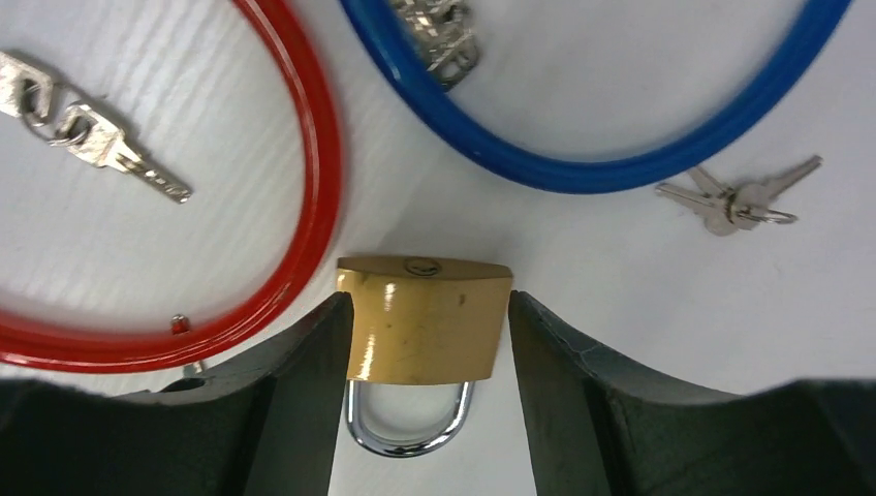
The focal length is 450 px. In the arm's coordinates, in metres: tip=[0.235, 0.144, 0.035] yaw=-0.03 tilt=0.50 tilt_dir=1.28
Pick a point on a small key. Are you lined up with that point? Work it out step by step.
Small key: pixel (101, 149)
Going straight down, the gripper lands at: (424, 276)
Offset right in the image ≈ -0.104 m
Offset up in the image ≈ 0.048 m
Image right, in the arm's axes = (cos(yaw), sin(yaw)) = (cos(-0.03), sin(-0.03)) = (1.000, -0.030)
Image up, in the arm's axes = (-sin(yaw), cos(yaw)) = (0.030, 1.000)
Move = offset right × image right + offset up × image up = -0.104 × (1.000, -0.030) + 0.048 × (0.030, 1.000) = (-0.103, 0.051) m
Goal = tip + move = (0.235, 0.144) + (-0.103, 0.051) = (0.132, 0.195) m
Length of the move = √((-0.103)² + 0.051²) = 0.115 m
Lined up (within 0.02 m)? 0.115 ≥ 0.02, so no
